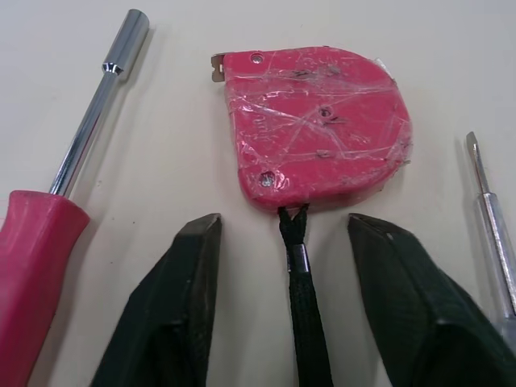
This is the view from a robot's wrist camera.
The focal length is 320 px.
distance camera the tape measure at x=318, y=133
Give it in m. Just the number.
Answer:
0.099
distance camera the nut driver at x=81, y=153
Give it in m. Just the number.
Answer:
0.109
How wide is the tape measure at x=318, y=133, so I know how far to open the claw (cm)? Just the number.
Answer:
5.7
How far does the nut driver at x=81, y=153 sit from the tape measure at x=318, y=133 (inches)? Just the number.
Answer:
3.2
